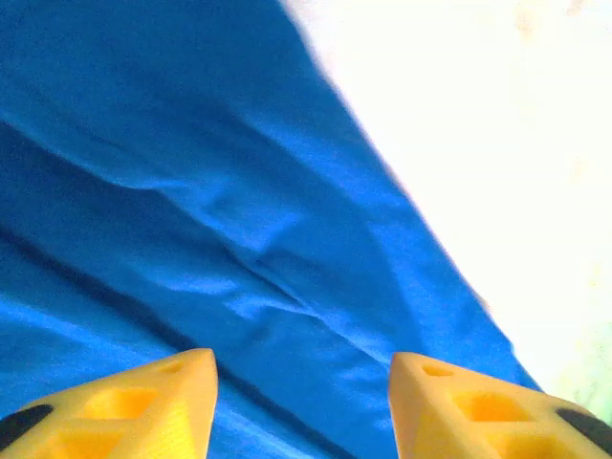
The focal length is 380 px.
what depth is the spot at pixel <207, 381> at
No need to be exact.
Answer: It's 86 millimeters away.
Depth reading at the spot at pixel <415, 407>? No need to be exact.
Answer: Its depth is about 76 millimeters.
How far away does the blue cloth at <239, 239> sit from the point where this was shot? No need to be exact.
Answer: Looks like 147 millimeters.
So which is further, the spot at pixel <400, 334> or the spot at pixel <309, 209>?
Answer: I'd go with the spot at pixel <400, 334>.
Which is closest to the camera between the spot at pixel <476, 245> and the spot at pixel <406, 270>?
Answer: The nearer one is the spot at pixel <406, 270>.
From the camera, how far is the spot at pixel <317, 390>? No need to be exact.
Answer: It's 187 millimeters away.
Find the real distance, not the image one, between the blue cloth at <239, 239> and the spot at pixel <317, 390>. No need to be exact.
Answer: I'd say 92 millimeters.
